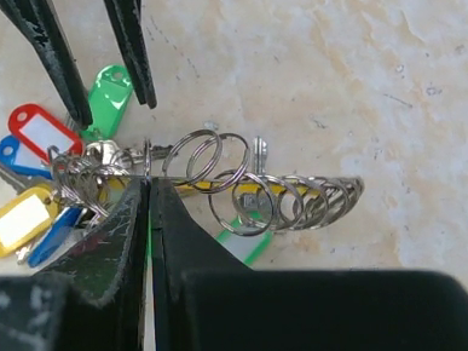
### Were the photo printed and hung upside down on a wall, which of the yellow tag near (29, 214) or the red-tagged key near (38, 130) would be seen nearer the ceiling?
the yellow tag

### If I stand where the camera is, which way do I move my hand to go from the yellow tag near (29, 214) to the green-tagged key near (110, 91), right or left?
right

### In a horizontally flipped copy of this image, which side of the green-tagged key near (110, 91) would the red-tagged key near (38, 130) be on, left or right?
right

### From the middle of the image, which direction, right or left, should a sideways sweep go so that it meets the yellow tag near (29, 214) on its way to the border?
left

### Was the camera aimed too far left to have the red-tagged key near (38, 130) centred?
no

